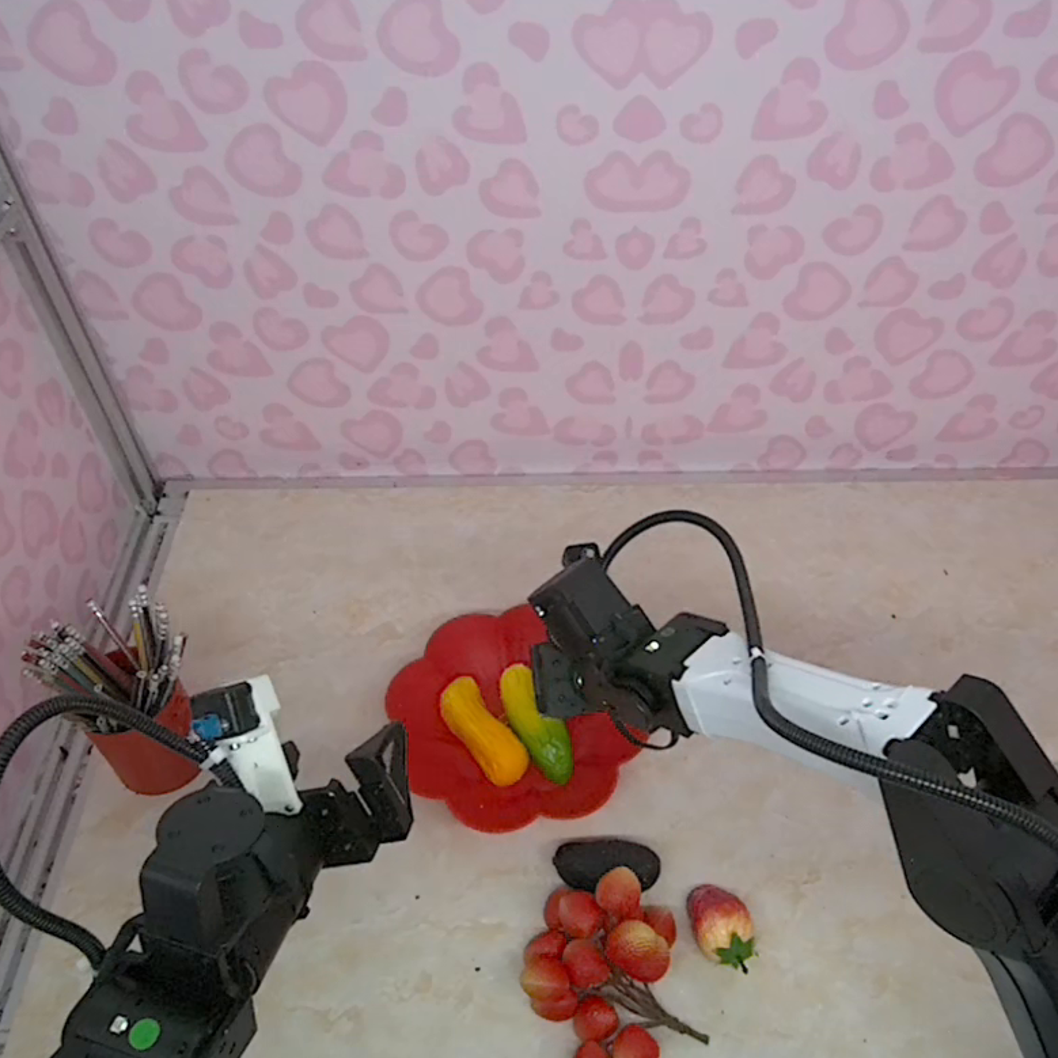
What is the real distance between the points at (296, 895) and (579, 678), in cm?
30.7
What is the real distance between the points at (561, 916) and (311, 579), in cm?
51.2
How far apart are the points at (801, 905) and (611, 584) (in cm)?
35.8
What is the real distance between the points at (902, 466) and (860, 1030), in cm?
68.5
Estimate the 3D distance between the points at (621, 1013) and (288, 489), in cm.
73.0
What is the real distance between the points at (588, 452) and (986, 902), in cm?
79.8
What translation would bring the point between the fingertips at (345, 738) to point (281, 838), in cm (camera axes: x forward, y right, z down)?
-11.7, -1.3, 4.4
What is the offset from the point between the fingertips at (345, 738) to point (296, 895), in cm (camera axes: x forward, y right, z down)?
-12.9, 0.0, 7.6
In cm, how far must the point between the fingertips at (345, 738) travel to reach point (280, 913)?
16.8
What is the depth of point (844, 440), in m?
1.239
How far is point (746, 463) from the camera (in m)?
1.261
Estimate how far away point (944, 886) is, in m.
0.568
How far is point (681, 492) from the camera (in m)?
1.230
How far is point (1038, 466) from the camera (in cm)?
126.9
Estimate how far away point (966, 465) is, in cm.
126.9
